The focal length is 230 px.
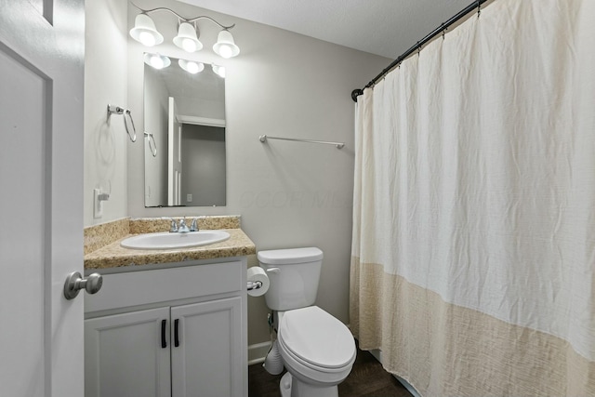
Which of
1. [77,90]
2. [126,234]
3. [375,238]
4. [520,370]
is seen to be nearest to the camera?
[77,90]

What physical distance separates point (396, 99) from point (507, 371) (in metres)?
1.38

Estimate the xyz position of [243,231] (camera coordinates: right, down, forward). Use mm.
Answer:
(-368, 220, 1567)

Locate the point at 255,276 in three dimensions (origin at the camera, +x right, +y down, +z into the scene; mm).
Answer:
(-224, 414, 1226)

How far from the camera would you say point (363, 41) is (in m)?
1.77

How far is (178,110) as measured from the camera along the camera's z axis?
1.49m

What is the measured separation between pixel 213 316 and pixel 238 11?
1804mm

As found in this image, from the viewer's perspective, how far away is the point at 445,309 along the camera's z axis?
105 centimetres

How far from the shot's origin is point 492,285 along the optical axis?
908mm

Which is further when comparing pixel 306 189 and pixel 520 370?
pixel 306 189

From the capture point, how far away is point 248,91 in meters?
1.60

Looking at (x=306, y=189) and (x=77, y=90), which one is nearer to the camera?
(x=77, y=90)

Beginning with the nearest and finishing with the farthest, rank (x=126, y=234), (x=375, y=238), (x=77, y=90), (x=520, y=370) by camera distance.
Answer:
(x=77, y=90) → (x=520, y=370) → (x=126, y=234) → (x=375, y=238)

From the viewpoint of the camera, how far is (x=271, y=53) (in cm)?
164

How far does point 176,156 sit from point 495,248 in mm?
1721

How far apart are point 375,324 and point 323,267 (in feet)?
1.69

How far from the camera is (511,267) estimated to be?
0.84 metres

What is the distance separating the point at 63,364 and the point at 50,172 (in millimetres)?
439

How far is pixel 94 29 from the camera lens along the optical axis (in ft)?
3.31

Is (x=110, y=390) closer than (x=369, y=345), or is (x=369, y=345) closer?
(x=110, y=390)

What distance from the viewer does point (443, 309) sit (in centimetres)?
106

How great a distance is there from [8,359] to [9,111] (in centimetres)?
41

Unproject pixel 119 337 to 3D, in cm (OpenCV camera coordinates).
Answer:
(-69, 54, 90)
